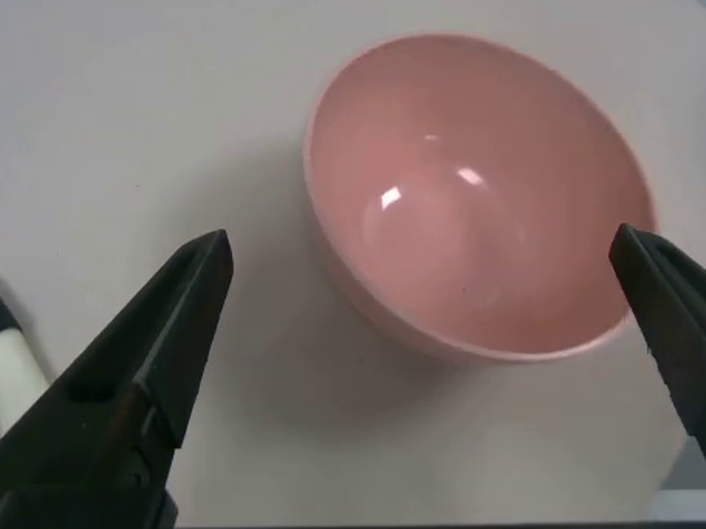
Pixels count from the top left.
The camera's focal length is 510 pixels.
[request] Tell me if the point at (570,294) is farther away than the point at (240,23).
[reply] No
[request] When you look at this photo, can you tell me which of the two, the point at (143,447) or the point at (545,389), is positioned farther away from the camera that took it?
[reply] The point at (545,389) sits farther back.
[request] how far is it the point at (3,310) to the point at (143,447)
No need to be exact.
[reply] approx 0.14 m
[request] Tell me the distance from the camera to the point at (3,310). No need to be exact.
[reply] It's about 0.19 m away.
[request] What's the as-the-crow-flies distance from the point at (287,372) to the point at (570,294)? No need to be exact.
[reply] Best guess: 0.13 m.
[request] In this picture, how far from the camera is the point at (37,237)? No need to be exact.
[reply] Somewhere near 0.21 m.
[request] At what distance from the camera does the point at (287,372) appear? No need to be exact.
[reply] Estimated at 0.21 m.
